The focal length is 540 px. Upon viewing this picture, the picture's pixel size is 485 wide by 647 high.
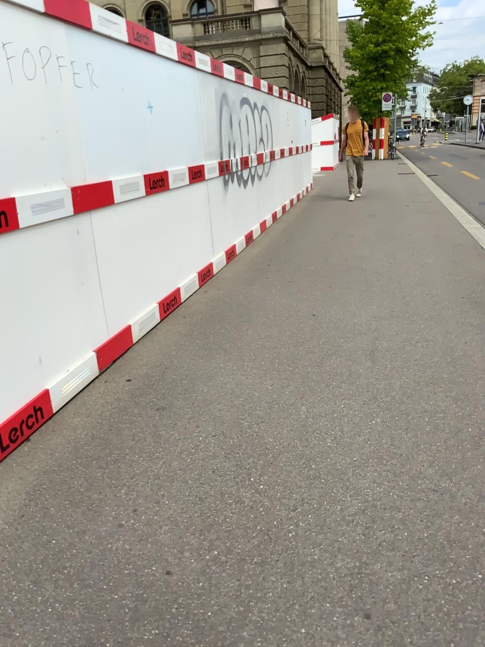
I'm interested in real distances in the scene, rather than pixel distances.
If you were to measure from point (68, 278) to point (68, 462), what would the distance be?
3.50 feet

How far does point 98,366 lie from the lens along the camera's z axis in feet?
10.8

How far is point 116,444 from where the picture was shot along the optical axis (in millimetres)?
2525

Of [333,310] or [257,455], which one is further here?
[333,310]

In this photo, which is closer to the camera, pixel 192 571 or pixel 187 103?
pixel 192 571

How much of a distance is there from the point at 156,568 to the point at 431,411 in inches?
63.4

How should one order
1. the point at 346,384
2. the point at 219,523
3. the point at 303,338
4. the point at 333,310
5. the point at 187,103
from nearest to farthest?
the point at 219,523
the point at 346,384
the point at 303,338
the point at 333,310
the point at 187,103

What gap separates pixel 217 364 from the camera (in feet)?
11.1

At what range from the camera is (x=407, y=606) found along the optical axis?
1.62 meters

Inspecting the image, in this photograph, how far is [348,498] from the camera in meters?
2.11

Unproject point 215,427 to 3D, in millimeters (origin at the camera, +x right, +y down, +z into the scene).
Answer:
(-142, 521, 2650)

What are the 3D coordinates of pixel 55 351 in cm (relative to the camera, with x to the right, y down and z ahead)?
(-101, 16, 288)

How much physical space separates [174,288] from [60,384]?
1.80 metres

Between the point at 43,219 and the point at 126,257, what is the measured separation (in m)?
0.98

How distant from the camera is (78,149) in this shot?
3.04m

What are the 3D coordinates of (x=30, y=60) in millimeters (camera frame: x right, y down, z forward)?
(-1036, -1267, 2605)

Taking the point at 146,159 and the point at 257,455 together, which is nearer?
the point at 257,455

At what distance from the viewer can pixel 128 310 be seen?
372cm

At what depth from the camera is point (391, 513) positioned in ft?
6.61

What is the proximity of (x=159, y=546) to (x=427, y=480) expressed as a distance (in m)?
1.10

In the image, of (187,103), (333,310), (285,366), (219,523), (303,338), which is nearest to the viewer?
(219,523)

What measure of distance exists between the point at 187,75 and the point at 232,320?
7.41 ft

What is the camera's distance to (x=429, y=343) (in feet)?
11.8
